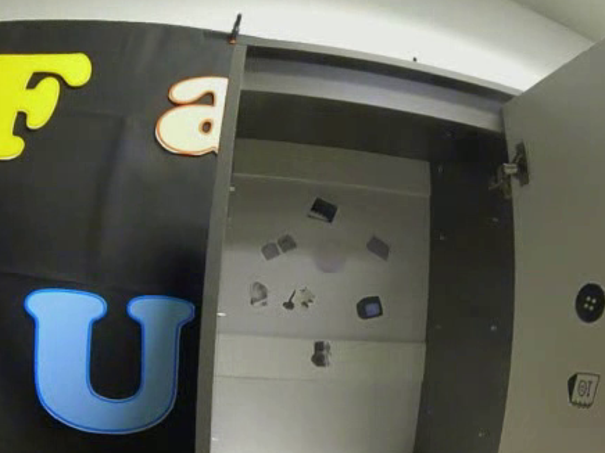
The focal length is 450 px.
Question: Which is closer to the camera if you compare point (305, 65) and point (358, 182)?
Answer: point (305, 65)

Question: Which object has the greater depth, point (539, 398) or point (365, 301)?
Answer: point (365, 301)

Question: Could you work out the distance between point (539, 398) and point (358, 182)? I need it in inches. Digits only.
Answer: 21

